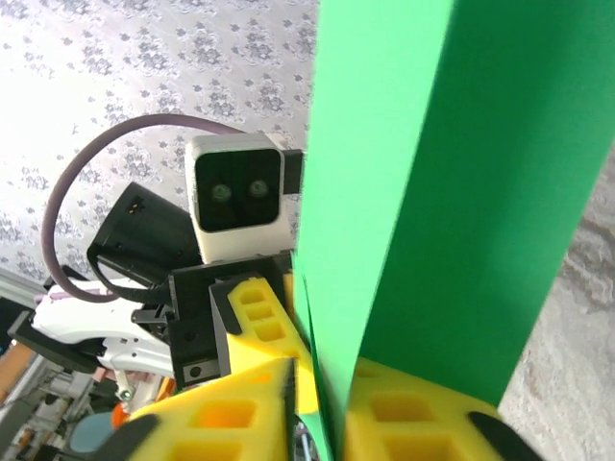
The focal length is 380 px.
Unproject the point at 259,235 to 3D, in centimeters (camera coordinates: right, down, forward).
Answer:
(-2.6, 0.3, 20.1)

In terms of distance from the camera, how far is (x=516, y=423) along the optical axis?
34.0 cm

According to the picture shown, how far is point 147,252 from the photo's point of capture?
0.789 feet

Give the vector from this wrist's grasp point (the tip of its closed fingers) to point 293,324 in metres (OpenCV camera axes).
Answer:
(-0.007, 0.004, 0.064)

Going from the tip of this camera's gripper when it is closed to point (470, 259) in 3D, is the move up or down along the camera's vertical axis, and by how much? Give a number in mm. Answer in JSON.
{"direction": "up", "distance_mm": 30}

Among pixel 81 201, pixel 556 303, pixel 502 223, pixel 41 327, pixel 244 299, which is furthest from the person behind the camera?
pixel 81 201

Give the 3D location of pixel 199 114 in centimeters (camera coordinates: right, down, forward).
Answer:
(-18.9, -20.0, 64.5)

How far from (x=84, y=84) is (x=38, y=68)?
0.063 meters

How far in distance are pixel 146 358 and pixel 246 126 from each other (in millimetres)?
407

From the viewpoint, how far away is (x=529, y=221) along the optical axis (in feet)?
0.221

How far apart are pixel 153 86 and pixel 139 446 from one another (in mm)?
662

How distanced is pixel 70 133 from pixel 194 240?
50.4 cm

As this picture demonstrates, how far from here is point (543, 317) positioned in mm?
369

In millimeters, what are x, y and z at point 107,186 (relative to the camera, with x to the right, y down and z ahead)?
(-329, -72, 608)

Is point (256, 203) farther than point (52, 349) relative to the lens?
No

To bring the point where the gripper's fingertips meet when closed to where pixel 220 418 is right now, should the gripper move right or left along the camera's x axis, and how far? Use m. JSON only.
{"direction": "left", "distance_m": 0.018}

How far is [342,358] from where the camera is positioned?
7.3 centimetres

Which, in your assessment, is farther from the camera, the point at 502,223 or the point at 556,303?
the point at 556,303

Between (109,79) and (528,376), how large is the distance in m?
0.698

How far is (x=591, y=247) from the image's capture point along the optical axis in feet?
1.199

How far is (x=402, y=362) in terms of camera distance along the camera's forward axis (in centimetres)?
8.2

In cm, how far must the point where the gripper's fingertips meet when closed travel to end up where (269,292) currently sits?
7.5

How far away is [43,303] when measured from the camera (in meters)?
0.419

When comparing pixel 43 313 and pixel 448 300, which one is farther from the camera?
pixel 43 313

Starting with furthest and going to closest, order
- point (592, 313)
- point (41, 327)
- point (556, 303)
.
1. point (41, 327)
2. point (556, 303)
3. point (592, 313)

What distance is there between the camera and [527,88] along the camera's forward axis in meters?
0.060
